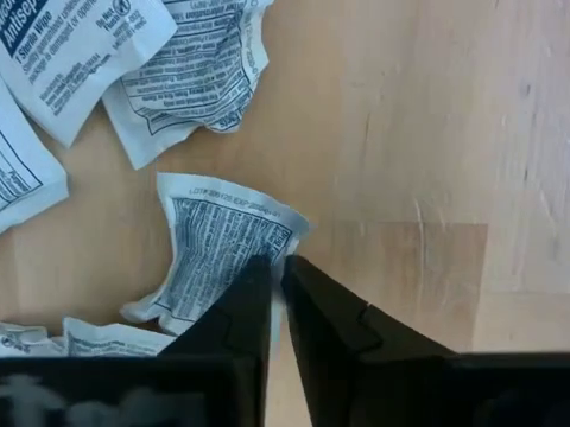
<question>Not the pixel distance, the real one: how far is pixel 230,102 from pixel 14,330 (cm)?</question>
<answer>9</answer>
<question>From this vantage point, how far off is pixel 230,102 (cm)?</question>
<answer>9</answer>
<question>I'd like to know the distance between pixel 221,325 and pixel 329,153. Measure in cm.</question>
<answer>6</answer>
